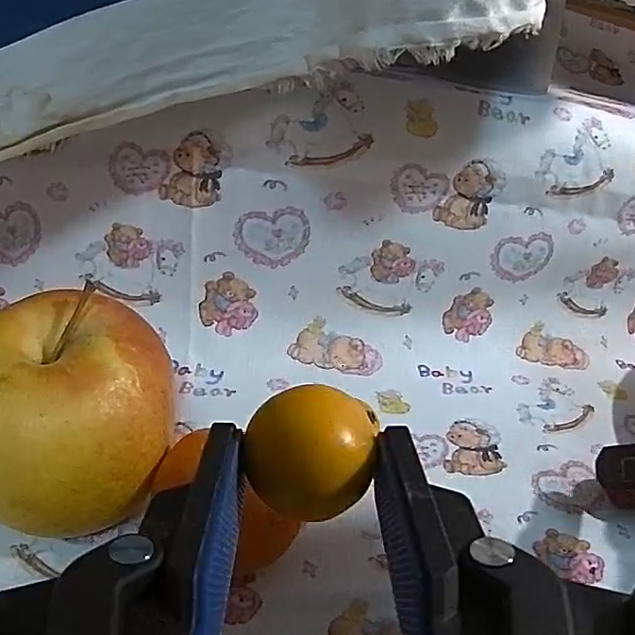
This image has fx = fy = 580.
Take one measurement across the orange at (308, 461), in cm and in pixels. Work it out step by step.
Real size ≈ 2.8 cm
Edges: (303, 520), (316, 385)
Apparent size = √((316 − 303)² + (520 − 385)²) = 136 px
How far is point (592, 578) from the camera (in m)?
0.181
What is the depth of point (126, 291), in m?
0.286
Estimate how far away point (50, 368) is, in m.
0.166
